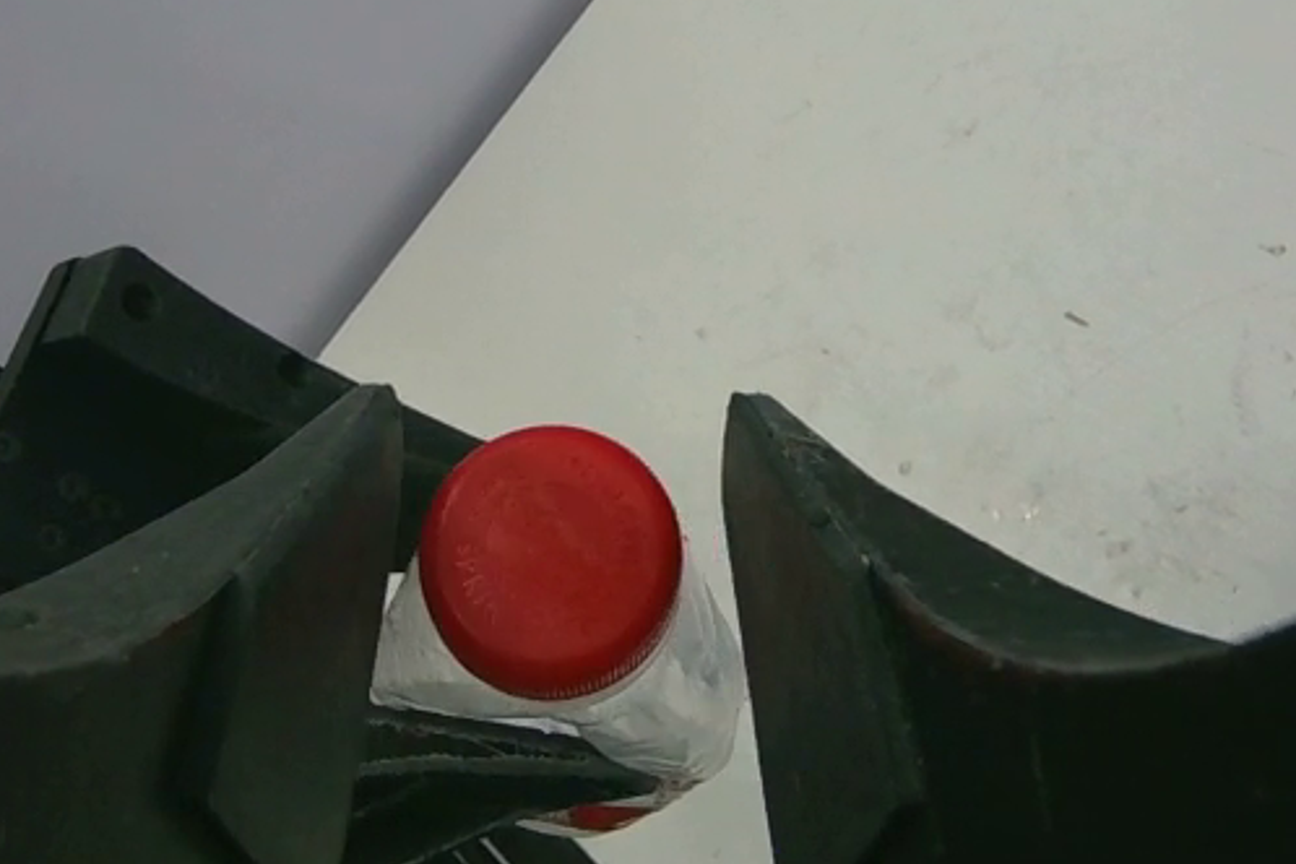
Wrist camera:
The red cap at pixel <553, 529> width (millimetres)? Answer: 31 millimetres
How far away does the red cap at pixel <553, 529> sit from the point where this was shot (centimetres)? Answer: 13.3 centimetres
